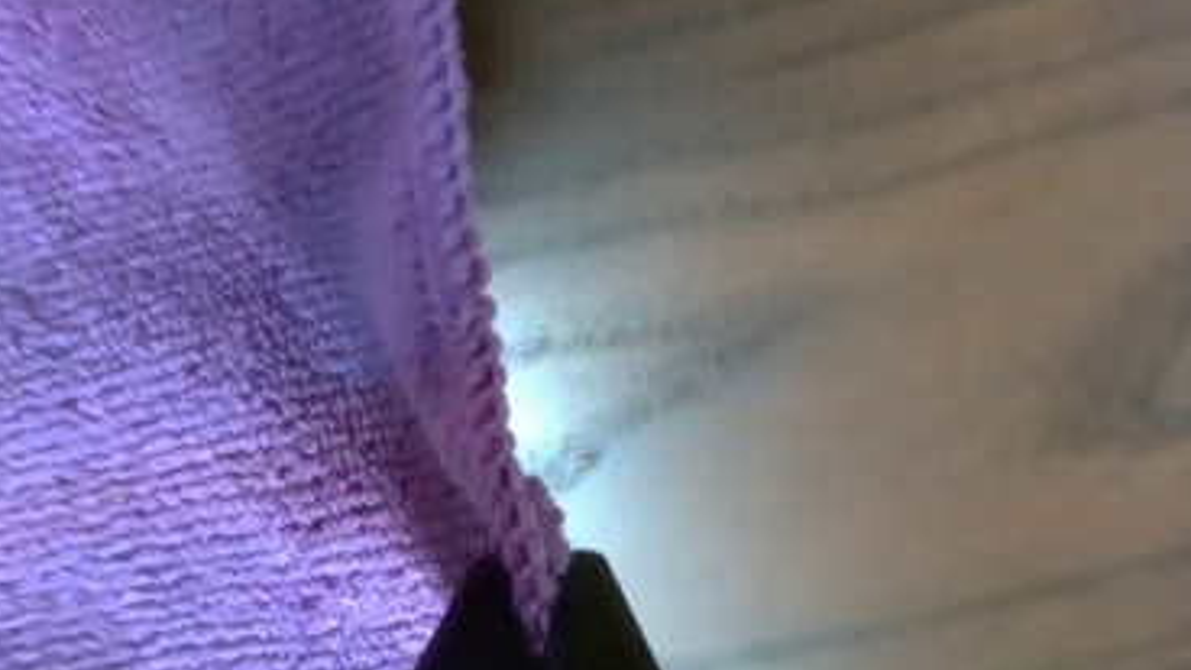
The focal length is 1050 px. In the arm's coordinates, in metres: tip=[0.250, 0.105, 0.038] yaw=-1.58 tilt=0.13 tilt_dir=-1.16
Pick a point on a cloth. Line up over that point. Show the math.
Cloth: pixel (14, 480)
Where the gripper would land: (489, 366)
Gap right in the image ≈ -0.062 m
Gap up in the image ≈ -0.010 m
Image right, in the arm's axes = (cos(yaw), sin(yaw)) = (cos(-1.58), sin(-1.58)) = (-0.009, -1.000)
Image up, in the arm's axes = (-sin(yaw), cos(yaw)) = (1.000, -0.009)
Move = gap right · image right + gap up · image up = -0.062 · (-0.009, -1.000) + (-0.010) · (1.000, -0.009) = (-0.009, 0.062) m
Goal = tip + move = (0.250, 0.105) + (-0.009, 0.062) = (0.241, 0.167) m
Length of the move = √((-0.009)² + 0.062²) = 0.063 m
Lined up before moving (within 0.02 m)? 0.063 ≥ 0.02, so no
